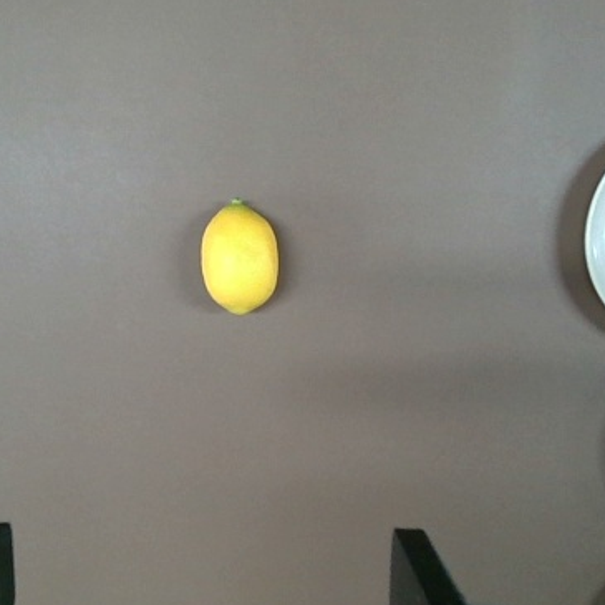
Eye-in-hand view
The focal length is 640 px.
- the lemon approach-axis distance ahead of gripper (cm): 34.6
- lateral move to align with the lemon (cm): right: 0.7
